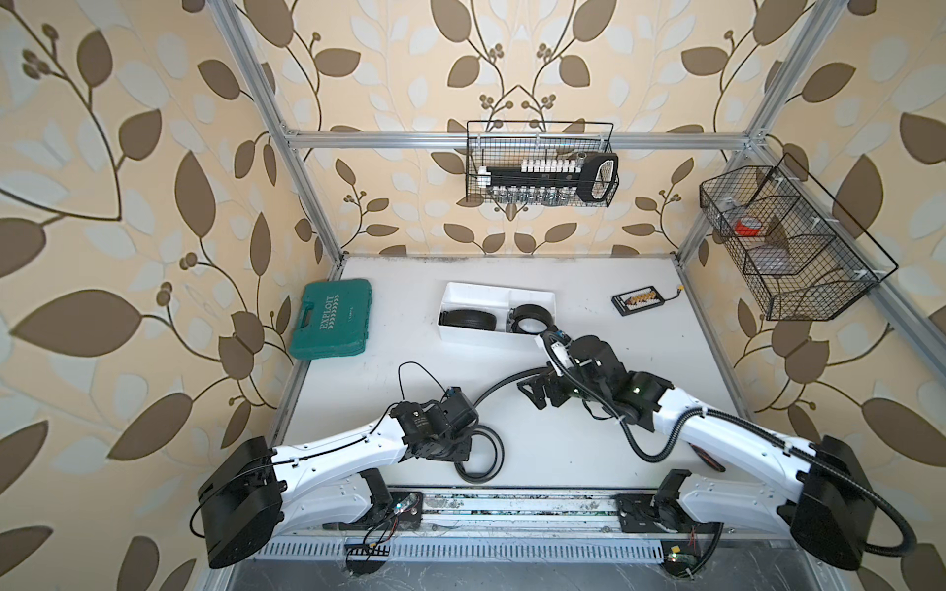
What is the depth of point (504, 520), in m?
0.744
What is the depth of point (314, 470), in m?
0.463
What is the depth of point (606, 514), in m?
0.764
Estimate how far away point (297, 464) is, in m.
0.458
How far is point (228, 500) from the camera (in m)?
0.440
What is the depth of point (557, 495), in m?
0.786
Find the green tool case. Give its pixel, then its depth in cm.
(334, 321), 100.2 cm
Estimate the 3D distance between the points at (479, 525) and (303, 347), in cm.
61.0
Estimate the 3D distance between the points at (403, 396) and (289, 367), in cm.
51.3
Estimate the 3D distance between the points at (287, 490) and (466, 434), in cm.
30.7
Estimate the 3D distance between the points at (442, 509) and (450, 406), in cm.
28.5
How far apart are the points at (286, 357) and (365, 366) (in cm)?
22.8
